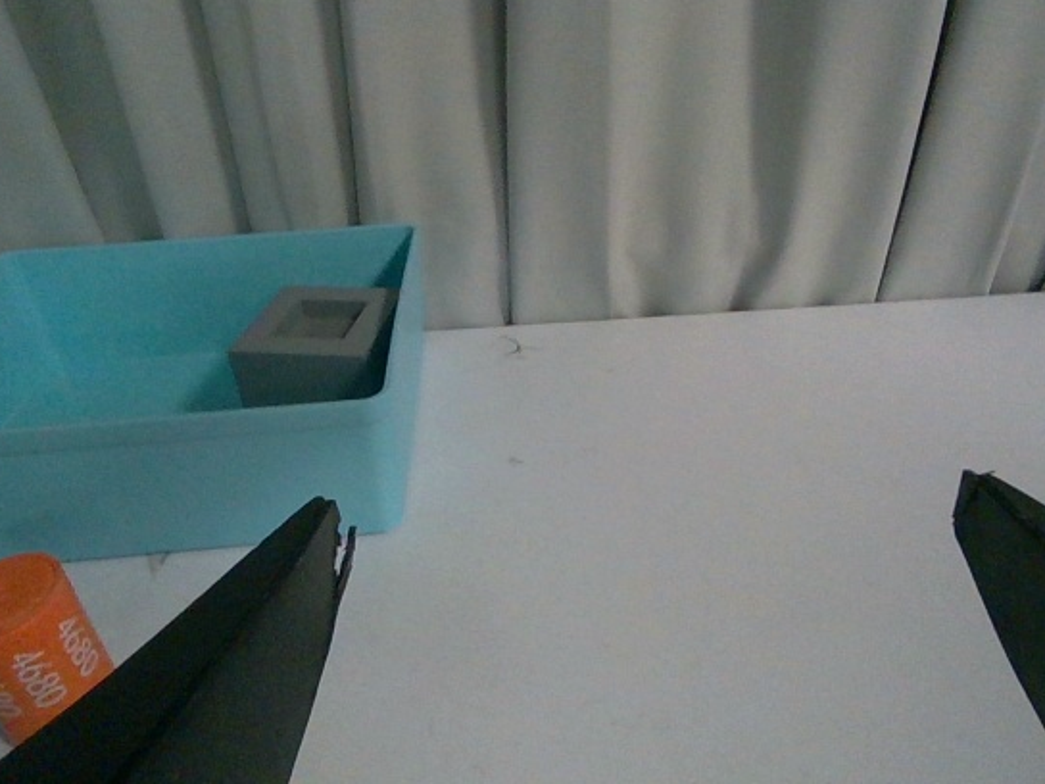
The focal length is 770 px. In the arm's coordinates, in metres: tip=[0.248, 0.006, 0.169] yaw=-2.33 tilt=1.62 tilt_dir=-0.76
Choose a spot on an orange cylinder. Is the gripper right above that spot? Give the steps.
Orange cylinder: at (18, 640)
Going straight down, the gripper lands: below the picture
Error right in the picture: about -0.235 m
Error up in the picture: about 0.139 m
Picture right, in the arm's axes = (cos(yaw), sin(yaw)) = (cos(-2.33), sin(-2.33)) = (-0.688, -0.725)
Picture up, in the arm's axes = (-sin(yaw), cos(yaw)) = (0.725, -0.688)
Move = error right * picture right + error up * picture up = -0.235 * (-0.688, -0.725) + 0.139 * (0.725, -0.688) = (0.262, 0.075) m
New position = tip + move = (0.248, 0.006) + (0.262, 0.075) = (0.510, 0.081) m
Length of the move = sqrt(0.262^2 + 0.075^2) = 0.273 m
Lined up (within 0.02 m)? 0.273 >= 0.02, so no
